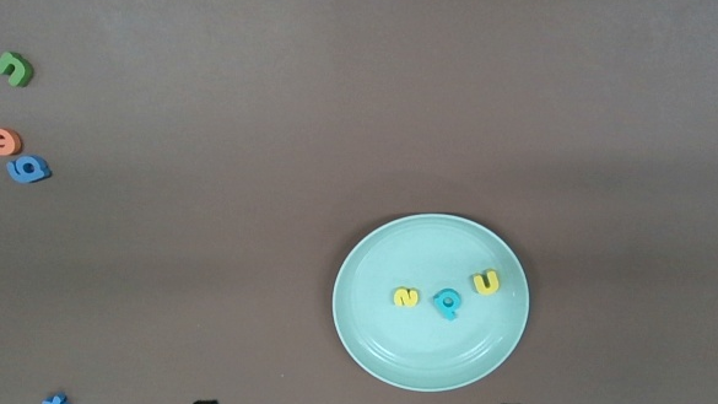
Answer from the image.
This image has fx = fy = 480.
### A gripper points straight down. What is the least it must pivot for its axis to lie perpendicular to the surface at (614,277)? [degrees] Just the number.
0

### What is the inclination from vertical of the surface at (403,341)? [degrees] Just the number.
88

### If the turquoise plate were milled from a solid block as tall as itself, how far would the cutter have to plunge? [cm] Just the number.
1.8

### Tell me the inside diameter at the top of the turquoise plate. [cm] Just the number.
18.8

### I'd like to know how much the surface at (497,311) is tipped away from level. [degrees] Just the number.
20

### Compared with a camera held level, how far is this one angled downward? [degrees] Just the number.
75

